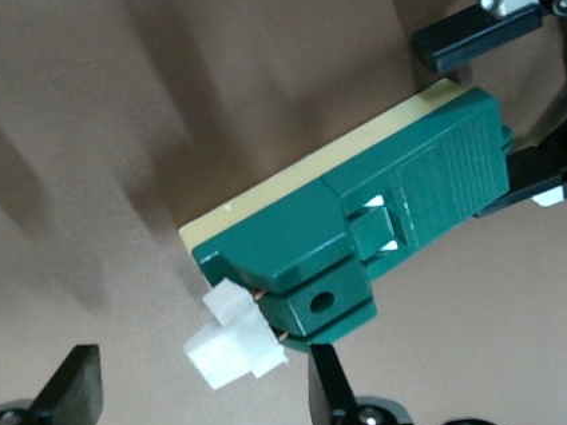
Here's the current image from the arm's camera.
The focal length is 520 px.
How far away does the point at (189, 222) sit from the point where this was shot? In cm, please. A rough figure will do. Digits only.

19

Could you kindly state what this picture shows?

The picture shows a green plastic object with a pale yellow edge and a white piece attached to it, resting on a plain surface among black gripper parts.

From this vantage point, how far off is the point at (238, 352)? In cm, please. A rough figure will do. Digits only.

16

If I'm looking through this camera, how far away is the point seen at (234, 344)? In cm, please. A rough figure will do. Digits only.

16

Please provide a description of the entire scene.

A green plastic object with a pale yellow strip along one long edge lies diagonally on a plain brownish-grey surface. A piece of white material, resembling tape, is attached near its lower left end. Black mechanical parts are visible at the corners and edges of the view, and soft shadows fall across the surface.

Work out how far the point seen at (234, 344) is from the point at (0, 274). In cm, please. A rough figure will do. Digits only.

8

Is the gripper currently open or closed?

It appears to be open.

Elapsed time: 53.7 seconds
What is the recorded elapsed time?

The recorded elapsed time is 53.7 seconds.

